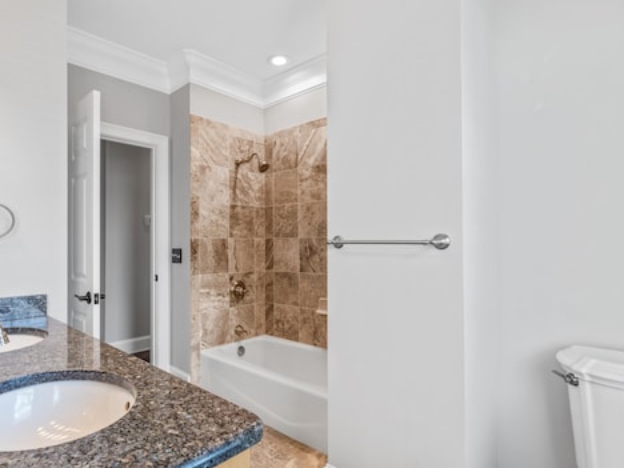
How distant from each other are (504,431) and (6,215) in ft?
8.00

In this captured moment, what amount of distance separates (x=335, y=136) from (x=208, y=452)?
142 cm

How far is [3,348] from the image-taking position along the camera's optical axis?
1157 mm

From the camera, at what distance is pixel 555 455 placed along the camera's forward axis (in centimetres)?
159

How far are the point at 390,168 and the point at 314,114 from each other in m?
1.71

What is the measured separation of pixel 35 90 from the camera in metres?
1.69

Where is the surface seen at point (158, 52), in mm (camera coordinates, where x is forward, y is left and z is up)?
(2744, 1167, 1359)

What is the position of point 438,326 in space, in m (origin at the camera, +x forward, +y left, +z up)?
(1.41, -0.45, -0.34)

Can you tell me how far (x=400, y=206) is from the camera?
60.0 inches

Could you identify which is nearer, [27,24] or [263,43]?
[27,24]

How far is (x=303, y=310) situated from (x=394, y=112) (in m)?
1.95

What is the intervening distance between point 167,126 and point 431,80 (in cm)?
225

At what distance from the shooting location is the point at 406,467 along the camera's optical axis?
146 cm

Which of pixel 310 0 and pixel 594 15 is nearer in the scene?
pixel 594 15

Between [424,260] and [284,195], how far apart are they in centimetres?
195

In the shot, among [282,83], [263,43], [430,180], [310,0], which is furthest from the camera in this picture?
[282,83]

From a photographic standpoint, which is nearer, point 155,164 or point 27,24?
point 27,24

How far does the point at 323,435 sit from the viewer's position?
209 centimetres

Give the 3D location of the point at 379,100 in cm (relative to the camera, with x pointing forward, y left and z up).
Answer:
(159, -26, 54)

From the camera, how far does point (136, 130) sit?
9.10 feet

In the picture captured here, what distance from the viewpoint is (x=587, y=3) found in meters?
1.63

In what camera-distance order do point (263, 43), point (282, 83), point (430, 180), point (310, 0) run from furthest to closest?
point (282, 83), point (263, 43), point (310, 0), point (430, 180)

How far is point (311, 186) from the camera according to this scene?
10.0ft
